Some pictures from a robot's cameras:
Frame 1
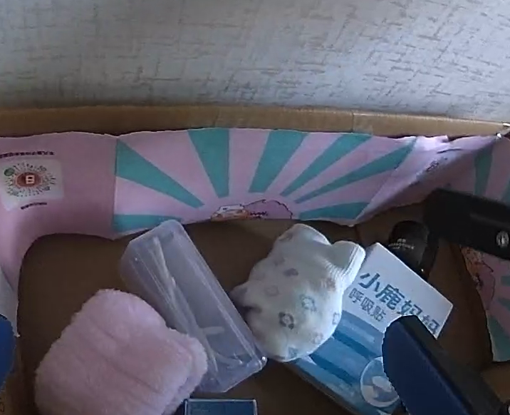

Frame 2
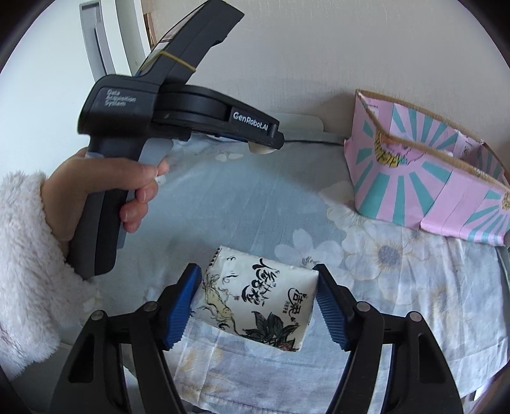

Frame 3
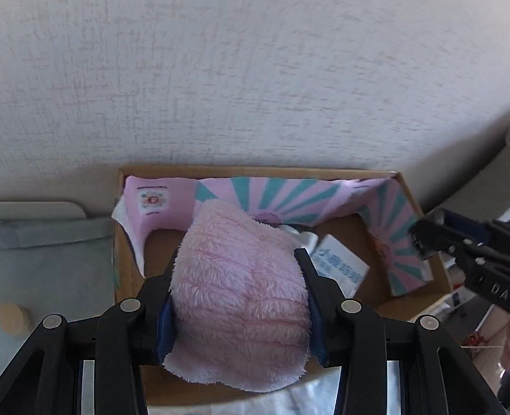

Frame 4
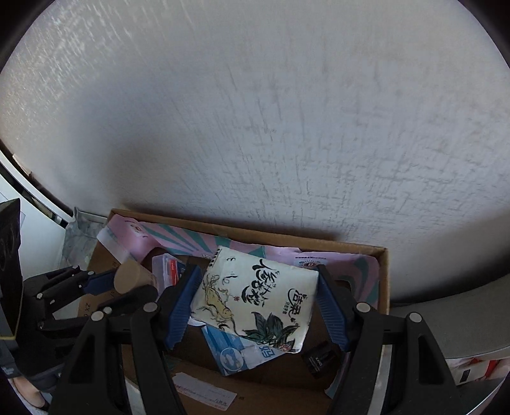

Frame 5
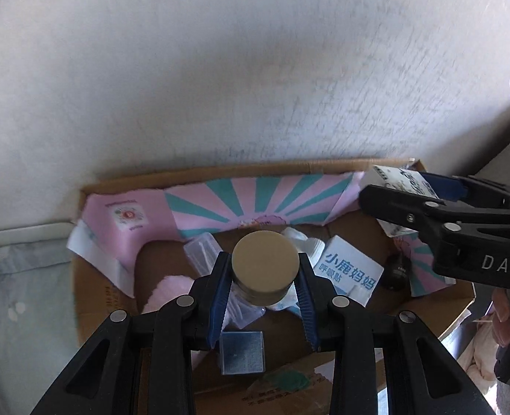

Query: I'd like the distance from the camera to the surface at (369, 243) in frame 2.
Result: Approx. 178 mm
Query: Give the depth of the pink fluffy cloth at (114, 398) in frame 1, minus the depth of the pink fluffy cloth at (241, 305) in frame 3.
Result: 69 mm
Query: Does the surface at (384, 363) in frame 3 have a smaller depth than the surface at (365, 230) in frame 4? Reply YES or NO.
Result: YES
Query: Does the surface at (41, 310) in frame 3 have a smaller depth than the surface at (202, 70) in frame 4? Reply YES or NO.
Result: NO
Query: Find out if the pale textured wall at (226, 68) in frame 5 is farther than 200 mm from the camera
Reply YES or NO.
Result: NO
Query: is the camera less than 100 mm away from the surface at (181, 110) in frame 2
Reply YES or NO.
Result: YES
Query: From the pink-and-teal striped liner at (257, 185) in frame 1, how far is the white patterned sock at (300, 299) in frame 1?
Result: Approx. 61 mm
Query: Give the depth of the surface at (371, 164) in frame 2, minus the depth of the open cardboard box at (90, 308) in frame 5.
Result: 56 mm
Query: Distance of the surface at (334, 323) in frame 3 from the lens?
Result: Approx. 75 mm
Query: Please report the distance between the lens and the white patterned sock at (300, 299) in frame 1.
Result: Approx. 186 mm
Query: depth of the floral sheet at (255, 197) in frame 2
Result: Approx. 239 mm
